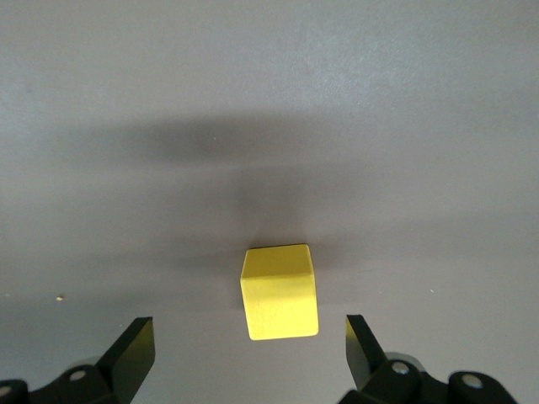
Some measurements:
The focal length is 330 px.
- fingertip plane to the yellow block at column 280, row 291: 0.055 meters.
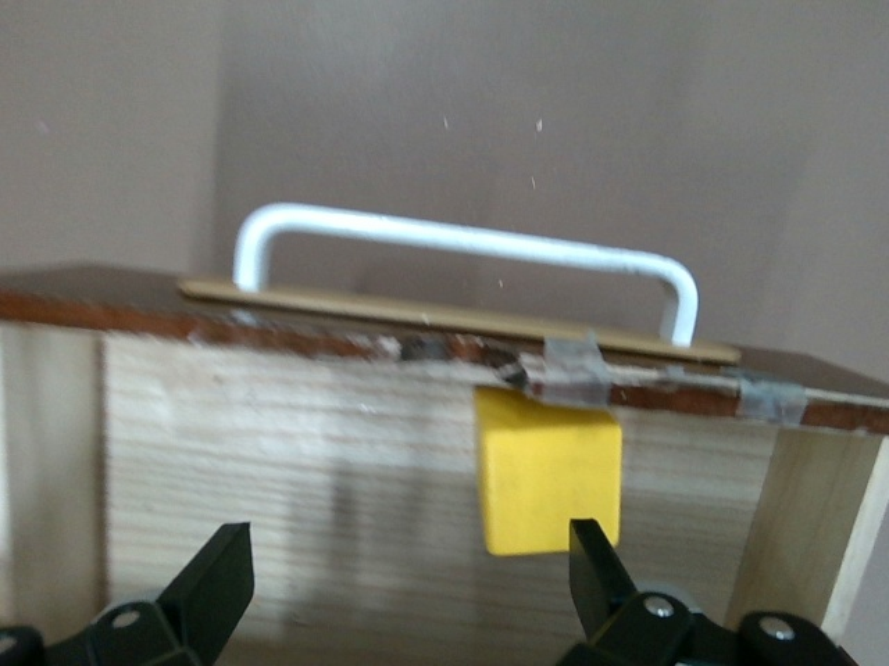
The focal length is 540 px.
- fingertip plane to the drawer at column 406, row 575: 0.077 meters.
